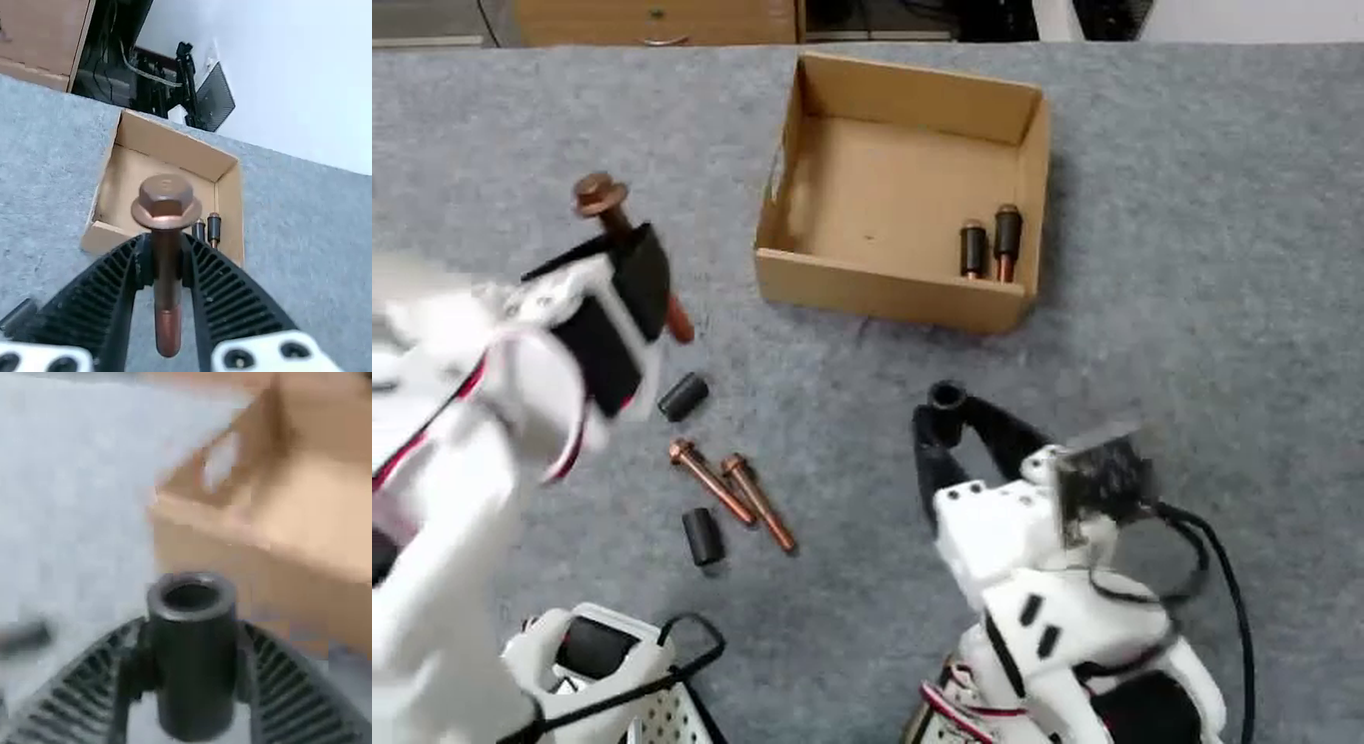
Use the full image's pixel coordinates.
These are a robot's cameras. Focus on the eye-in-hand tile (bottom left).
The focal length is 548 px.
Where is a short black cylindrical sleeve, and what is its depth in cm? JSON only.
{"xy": [193, 659], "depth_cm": 11.9}
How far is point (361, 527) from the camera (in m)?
0.372
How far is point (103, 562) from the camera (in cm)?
36.3
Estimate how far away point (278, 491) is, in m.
0.405
